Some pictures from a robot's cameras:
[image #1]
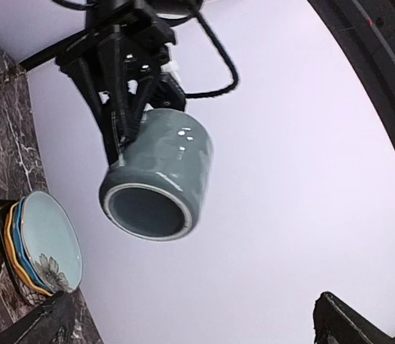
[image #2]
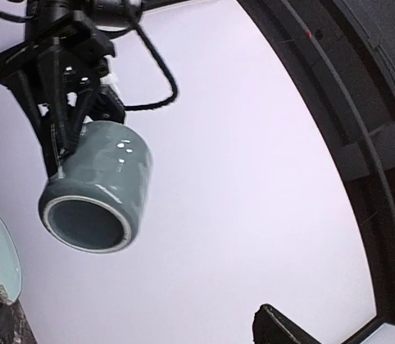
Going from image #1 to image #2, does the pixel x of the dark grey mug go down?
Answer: Yes.
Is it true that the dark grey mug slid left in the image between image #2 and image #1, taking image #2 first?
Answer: No.
